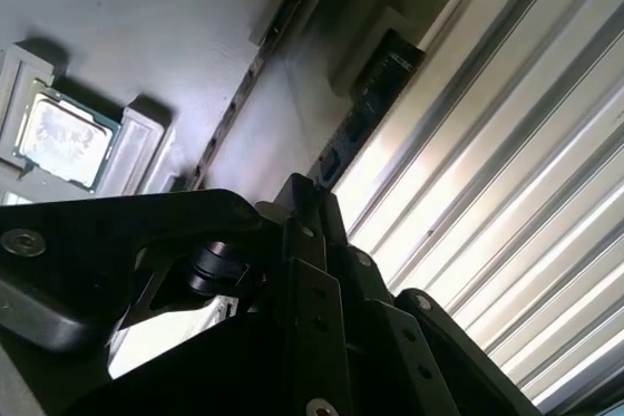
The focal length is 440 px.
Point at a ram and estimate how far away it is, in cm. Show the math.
Location: (361, 113)
Endpoints: (314, 181), (407, 42)
Span in the image = sqrt((407 - 314)^2 + (181 - 42)^2) = 167 px
True span ≈ 5.5 cm
Depth = focal length * true span / span in the image = 440 * 5.5 / 167 = 14.5 cm
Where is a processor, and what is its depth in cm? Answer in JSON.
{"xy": [59, 141], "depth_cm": 18.3}
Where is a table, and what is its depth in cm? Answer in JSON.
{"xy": [515, 152], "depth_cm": 20.5}
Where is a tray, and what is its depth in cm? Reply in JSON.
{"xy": [159, 18], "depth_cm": 17.1}
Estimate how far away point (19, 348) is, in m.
0.066
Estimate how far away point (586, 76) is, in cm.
18.8
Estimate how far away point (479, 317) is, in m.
0.253
